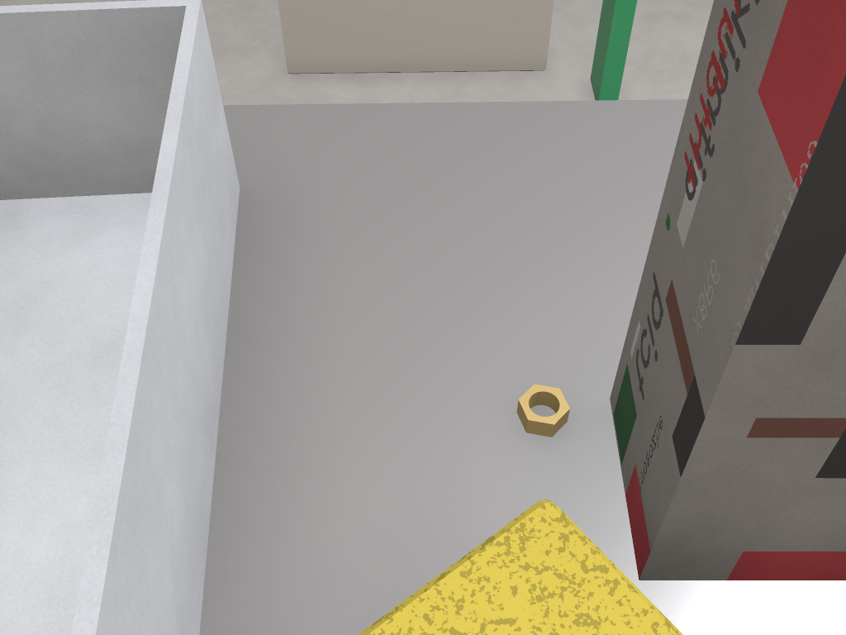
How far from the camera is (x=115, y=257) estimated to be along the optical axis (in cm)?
30.4

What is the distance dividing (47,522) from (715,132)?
0.626 ft

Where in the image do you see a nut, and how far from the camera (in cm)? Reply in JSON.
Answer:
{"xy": [545, 399], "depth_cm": 26.6}

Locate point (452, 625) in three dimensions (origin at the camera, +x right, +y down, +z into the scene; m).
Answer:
(0.006, 0.066, 0.195)

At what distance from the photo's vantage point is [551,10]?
159.5cm

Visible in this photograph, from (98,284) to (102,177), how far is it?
0.044 metres

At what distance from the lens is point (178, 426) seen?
0.214 metres

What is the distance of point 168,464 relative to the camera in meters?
0.203

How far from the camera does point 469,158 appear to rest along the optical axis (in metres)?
0.342

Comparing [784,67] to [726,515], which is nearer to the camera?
[784,67]

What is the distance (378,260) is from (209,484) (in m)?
0.098

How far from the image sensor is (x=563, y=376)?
27.5 centimetres

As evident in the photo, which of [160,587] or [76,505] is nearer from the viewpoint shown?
[160,587]

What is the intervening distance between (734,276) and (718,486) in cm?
5.8

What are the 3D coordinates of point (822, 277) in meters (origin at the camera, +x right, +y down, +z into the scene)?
(0.064, -0.006, 0.147)

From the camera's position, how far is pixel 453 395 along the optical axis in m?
0.271

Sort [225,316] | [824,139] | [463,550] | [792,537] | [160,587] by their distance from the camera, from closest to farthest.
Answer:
[824,139] < [160,587] < [792,537] < [463,550] < [225,316]

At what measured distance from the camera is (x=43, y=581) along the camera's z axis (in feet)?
0.755
